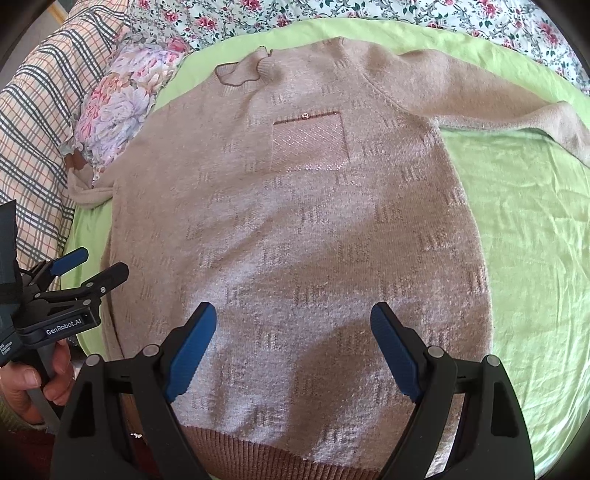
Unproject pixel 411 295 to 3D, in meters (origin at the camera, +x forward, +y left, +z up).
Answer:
(0.170, -0.100, -0.043)

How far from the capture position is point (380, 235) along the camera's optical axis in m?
0.201

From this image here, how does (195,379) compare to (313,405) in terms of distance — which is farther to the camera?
(195,379)

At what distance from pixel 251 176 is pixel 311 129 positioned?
0.320 feet

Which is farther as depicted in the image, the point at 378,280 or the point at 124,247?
the point at 124,247

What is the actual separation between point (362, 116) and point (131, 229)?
0.380 m

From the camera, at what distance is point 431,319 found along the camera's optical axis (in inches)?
6.17

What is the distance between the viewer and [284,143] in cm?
25.7

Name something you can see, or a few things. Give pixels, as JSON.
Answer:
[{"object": "green sheet", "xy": [523, 221]}]

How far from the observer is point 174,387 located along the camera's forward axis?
0.061 meters

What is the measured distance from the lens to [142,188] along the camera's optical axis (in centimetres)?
32.1

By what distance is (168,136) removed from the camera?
0.344 m

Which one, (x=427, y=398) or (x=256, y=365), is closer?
(x=427, y=398)

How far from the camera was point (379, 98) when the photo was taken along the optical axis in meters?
0.245

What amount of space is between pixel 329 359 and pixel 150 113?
24.55 inches

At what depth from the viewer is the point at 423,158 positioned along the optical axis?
0.211 m

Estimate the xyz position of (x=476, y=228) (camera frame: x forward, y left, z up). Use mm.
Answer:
(164, -174, 15)

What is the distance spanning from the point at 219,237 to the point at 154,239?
0.113 meters
